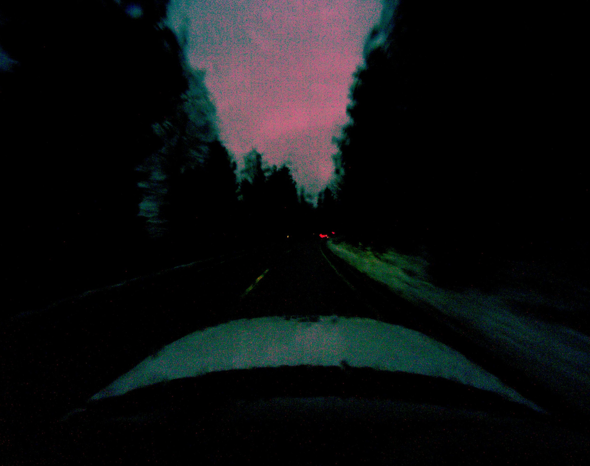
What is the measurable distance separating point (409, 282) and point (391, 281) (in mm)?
492

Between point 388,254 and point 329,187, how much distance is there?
1084 inches

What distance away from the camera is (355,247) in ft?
57.6

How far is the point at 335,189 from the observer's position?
125 ft

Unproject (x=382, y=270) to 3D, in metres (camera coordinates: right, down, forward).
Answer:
(3.34, 1.52, 8.82)

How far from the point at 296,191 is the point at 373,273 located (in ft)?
238

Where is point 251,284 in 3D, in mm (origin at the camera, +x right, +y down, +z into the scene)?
(-1391, 1540, 6451)

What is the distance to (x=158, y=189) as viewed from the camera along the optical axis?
15.9 metres

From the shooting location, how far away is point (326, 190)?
38.7 meters

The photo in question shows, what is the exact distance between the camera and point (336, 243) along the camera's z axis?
2801 cm

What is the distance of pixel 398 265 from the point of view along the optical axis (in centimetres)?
948

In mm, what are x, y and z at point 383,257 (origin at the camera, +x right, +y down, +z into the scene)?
(4421, 1325, 11510)

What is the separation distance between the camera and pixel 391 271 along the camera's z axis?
8771 millimetres

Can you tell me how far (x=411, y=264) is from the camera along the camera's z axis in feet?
28.8

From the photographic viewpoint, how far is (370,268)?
9.48 meters
